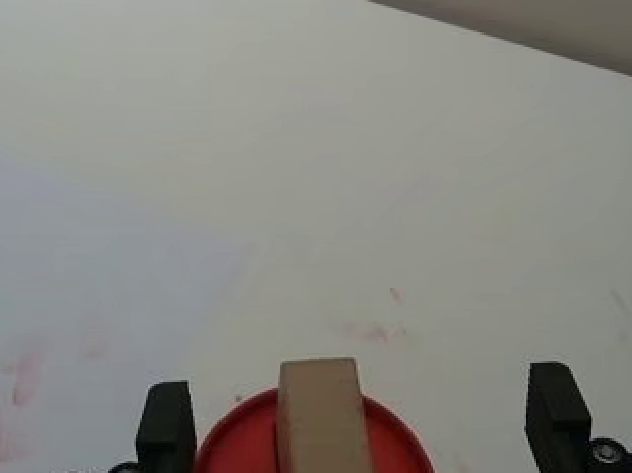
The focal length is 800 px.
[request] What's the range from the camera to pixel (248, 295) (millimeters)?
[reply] 258 millimeters
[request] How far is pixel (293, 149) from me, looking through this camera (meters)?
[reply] 0.301 meters
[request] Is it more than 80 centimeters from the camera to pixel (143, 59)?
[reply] no
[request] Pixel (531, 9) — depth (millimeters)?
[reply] 358 millimeters
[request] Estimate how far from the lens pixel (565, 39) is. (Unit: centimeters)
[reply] 36.3 centimeters
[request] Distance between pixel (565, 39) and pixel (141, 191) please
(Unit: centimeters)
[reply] 21.0 centimeters
